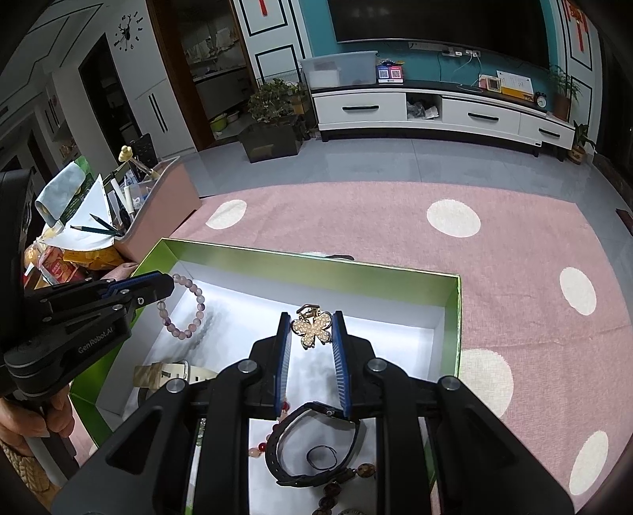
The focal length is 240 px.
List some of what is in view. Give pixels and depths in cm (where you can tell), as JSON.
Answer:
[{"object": "green box", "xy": [356, 273], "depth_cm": 15.7}, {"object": "beige-strapped watch", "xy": [170, 372]}, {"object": "black watch", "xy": [312, 447], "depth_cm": 13.4}, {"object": "pink desk organiser", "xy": [162, 202], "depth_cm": 33.1}, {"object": "gold pearl flower brooch", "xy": [312, 327], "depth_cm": 11.9}]

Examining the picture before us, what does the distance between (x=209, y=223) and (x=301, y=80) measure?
172.0cm

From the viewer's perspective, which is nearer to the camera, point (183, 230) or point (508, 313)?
point (508, 313)

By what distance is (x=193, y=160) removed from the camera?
82.62 inches

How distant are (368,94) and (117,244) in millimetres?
1515

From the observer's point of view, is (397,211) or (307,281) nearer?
(307,281)

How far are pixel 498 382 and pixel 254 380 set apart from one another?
7.31 inches

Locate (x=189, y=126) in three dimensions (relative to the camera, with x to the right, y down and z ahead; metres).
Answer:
(-1.284, -1.358, 2.026)

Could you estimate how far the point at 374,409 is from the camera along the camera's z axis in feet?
0.207

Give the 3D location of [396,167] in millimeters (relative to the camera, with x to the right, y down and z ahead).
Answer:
(452, -486, 1210)

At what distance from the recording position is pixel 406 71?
1268 mm

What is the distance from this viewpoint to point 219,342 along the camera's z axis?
211 millimetres

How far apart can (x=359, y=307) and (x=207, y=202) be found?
1.138 ft

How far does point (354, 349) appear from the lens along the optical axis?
0.090 metres

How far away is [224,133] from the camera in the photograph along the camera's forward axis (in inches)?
100.11

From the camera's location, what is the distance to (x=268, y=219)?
0.328m

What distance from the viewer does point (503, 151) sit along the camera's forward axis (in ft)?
3.873

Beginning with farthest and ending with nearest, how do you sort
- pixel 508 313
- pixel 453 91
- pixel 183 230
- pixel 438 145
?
pixel 438 145
pixel 453 91
pixel 183 230
pixel 508 313
